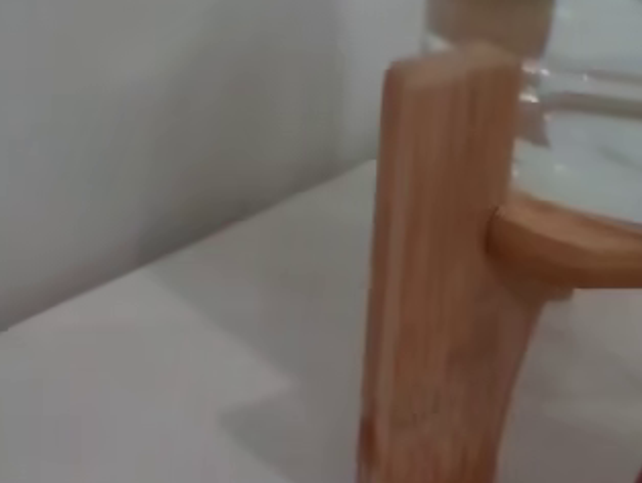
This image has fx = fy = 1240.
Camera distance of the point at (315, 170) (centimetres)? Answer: 54.1 cm.
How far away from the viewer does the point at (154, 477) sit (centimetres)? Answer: Looks like 37.7 cm.
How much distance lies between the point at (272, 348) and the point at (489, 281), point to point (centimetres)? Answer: I get 12.5 cm.
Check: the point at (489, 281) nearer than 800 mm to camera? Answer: Yes.
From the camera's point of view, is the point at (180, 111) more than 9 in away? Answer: Yes.
